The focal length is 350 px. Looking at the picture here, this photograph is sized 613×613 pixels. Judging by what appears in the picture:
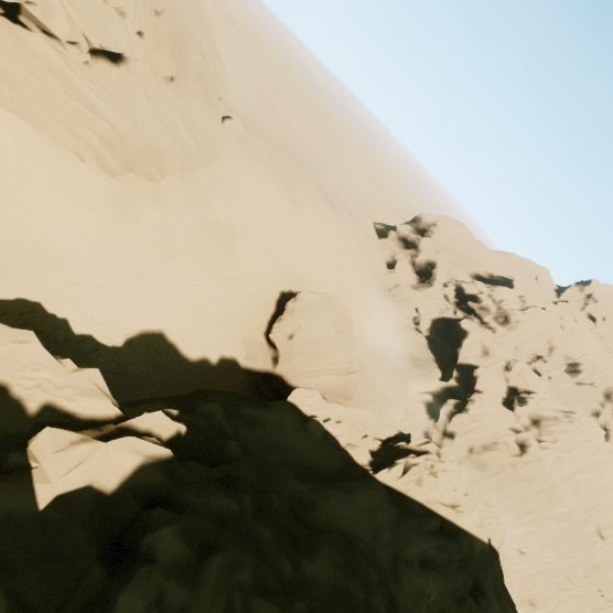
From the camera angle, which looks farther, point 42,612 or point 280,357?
point 280,357

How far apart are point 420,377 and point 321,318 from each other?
72.4 feet

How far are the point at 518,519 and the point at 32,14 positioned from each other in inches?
1928

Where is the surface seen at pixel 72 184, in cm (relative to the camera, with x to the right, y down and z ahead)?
(-1402, -726, 2142)

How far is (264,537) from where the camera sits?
7753 mm

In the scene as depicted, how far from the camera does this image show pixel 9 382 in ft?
20.8

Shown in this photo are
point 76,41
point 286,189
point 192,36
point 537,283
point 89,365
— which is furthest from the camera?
point 537,283

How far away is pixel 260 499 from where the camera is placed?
29.8ft

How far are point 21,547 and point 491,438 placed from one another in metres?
40.7

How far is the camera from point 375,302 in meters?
52.4

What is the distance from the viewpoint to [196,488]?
7.19m

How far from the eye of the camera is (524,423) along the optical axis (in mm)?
39531

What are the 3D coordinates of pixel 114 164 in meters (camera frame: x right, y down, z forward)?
(-12.76, -9.37, 23.78)

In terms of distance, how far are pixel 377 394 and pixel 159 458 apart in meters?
33.8

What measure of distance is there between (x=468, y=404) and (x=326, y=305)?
22438 millimetres

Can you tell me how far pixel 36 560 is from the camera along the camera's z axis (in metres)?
4.38

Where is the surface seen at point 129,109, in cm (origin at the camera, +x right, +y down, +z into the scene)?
(-1224, -1359, 2492)

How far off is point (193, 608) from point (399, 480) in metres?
12.6

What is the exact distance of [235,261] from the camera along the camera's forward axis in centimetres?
2966

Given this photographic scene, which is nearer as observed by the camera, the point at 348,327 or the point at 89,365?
the point at 89,365

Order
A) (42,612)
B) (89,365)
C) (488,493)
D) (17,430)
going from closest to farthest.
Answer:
1. (42,612)
2. (17,430)
3. (89,365)
4. (488,493)

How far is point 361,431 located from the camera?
1841 centimetres

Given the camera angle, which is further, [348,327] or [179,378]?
[348,327]
